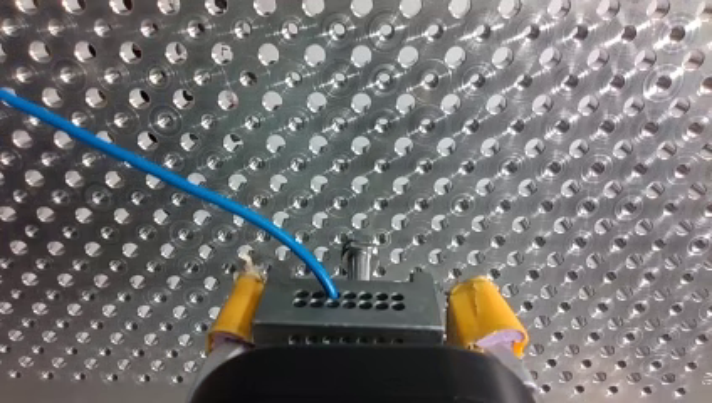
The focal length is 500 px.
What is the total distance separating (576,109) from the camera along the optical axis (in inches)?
8.92

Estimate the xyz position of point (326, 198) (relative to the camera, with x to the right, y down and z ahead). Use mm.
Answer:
(-16, -8, 250)

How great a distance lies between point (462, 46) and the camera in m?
0.22

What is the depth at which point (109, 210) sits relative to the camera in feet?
0.84

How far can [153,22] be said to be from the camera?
21.5 cm

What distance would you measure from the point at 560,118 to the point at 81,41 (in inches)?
8.38

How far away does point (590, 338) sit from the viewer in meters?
0.28

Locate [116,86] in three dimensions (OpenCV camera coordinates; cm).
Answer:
(-10.8, -5.8, 22.7)

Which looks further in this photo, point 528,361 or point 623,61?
point 528,361

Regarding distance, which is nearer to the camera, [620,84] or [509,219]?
[620,84]

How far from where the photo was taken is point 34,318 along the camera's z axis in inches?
11.39

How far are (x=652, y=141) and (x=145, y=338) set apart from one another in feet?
0.93

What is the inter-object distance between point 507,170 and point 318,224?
3.81 inches

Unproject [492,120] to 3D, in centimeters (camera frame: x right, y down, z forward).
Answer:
(6.1, -4.3, 22.9)

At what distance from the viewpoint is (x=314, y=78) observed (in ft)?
0.73

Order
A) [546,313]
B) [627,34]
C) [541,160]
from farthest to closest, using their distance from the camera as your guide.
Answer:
[546,313] > [541,160] > [627,34]

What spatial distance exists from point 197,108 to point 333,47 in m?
0.07

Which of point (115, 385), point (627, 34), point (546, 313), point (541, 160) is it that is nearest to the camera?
point (627, 34)

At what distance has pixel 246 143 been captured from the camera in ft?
0.78

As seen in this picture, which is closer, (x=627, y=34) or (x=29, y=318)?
(x=627, y=34)

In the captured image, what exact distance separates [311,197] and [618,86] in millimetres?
147

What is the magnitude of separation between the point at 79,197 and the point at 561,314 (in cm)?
25.9

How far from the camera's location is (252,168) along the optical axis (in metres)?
0.24
